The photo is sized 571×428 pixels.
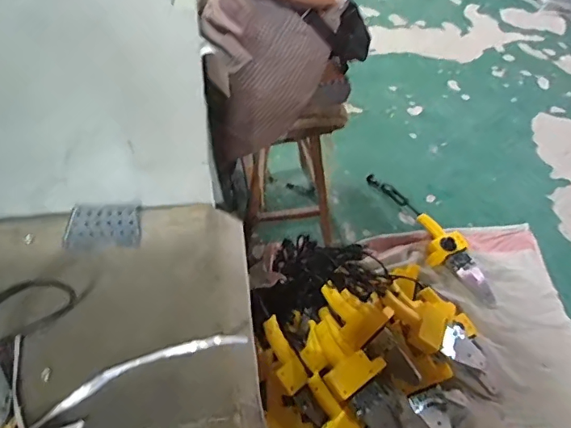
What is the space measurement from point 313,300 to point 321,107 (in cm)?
50.4

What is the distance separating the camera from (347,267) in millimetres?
1342

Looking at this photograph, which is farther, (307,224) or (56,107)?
(307,224)

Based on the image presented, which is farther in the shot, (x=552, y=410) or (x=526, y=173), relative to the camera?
(x=526, y=173)

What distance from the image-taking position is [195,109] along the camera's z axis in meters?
0.417

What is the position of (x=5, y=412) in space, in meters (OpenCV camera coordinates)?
(-0.214, 0.151, 0.360)

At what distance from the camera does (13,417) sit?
35.8cm

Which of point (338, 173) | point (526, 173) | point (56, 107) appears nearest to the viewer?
point (56, 107)

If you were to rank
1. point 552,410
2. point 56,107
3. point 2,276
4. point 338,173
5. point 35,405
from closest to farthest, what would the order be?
point 35,405, point 56,107, point 2,276, point 552,410, point 338,173

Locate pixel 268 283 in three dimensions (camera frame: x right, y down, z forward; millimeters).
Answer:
(-44, 178, 1231)

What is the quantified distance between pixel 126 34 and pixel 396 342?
1008mm

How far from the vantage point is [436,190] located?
178.1cm

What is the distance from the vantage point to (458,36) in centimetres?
260.4

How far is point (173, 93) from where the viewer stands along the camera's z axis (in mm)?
402

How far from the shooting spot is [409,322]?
115.3 centimetres

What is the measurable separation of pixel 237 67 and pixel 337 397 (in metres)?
0.756

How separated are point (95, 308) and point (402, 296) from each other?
948 millimetres

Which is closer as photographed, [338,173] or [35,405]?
[35,405]

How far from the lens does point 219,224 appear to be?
500mm

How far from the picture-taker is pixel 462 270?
60.95 inches

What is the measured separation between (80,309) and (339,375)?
0.797 meters

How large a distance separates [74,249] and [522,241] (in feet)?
5.398

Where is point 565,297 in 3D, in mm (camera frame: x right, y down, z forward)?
(950, 284, 1643)
